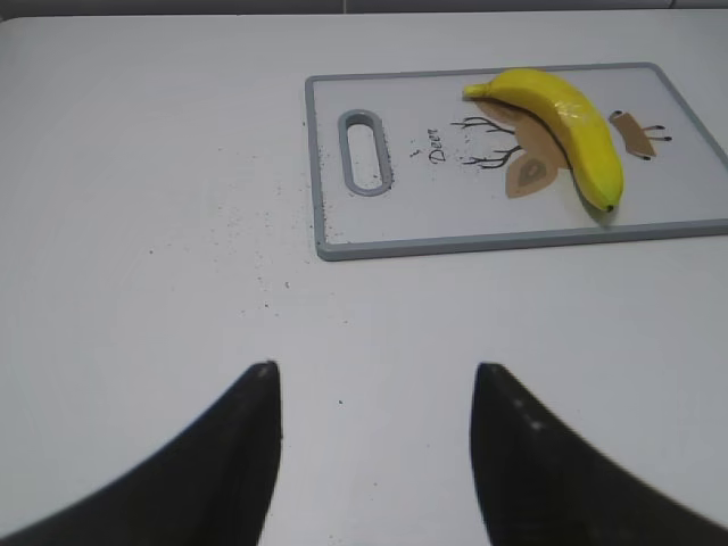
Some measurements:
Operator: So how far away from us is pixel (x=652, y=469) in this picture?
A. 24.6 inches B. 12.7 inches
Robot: B.
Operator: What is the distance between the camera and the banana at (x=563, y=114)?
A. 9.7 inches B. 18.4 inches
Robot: B.
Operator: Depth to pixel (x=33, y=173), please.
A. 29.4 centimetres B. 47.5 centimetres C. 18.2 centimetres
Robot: B.
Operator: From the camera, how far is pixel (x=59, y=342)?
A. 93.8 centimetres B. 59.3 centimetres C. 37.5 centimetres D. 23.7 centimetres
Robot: C.
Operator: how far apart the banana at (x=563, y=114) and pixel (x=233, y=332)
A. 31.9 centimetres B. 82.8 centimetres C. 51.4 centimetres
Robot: A.
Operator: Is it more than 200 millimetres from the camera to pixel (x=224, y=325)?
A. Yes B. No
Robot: A.
